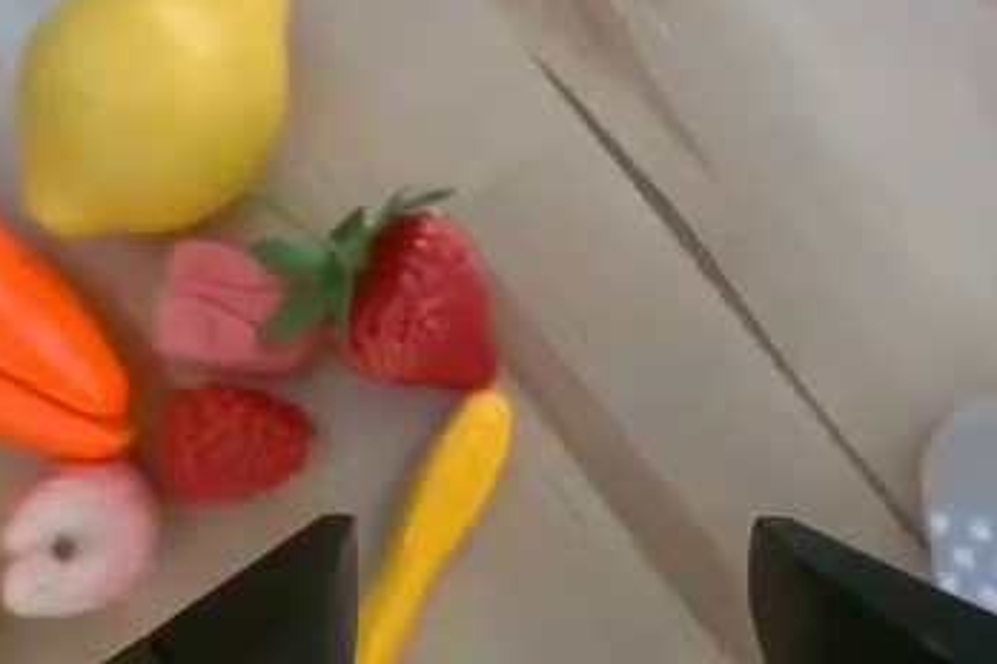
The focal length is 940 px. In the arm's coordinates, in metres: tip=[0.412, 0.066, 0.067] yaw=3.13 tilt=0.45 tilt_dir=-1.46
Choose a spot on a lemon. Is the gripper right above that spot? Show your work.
Lemon: at (156, 93)
Where the gripper would land: (568, 528)
Error right in the picture ≈ -0.070 m
Error up in the picture ≈ 0.074 m
Picture right, in the arm's axes = (cos(yaw), sin(yaw)) = (cos(3.13), sin(3.13)) = (-1.000, 0.012)
Picture up, in the arm's axes = (-sin(yaw), cos(yaw)) = (-0.012, -1.000)
Move = error right × picture right + error up × picture up = -0.070 × (-1.000, 0.012) + 0.074 × (-0.012, -1.000) = (0.069, -0.075) m
Target = tip + move = (0.412, 0.066) + (0.069, -0.075) = (0.481, -0.009) m
Distance to move = √(0.069² + (-0.075)²) = 0.102 m
Lined up (within 0.02 m)? 0.102 ≥ 0.02, so no
